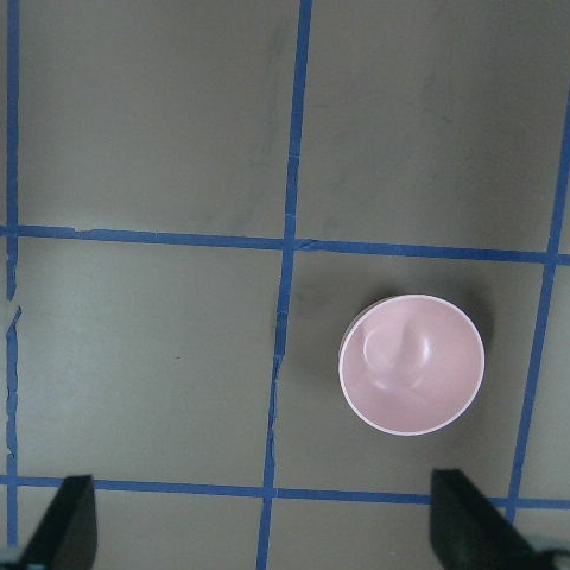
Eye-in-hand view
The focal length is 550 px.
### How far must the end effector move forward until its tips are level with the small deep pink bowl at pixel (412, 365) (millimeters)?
~332 mm

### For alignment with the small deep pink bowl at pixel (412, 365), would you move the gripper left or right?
Right

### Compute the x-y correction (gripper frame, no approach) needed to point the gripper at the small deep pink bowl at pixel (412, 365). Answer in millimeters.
Right by 159 mm, down by 47 mm

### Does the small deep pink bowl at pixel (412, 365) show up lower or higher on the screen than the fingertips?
Higher

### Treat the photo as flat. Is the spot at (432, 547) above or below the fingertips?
Below

